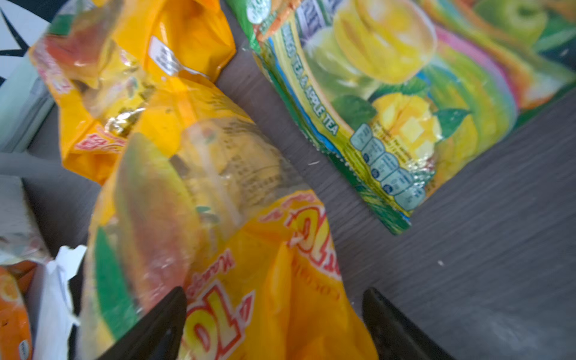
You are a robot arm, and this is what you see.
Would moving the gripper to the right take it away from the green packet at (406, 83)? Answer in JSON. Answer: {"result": false}
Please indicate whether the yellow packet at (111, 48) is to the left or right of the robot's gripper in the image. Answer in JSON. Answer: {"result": "left"}
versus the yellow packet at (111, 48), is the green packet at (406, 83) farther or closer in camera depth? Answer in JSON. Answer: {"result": "closer"}
